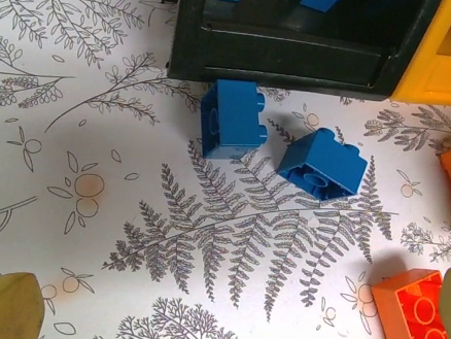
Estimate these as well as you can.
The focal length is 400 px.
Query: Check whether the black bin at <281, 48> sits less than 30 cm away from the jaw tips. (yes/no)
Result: yes
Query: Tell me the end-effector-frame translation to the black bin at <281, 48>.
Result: 2.0 cm to the right, then 2.9 cm up, then 11.7 cm forward
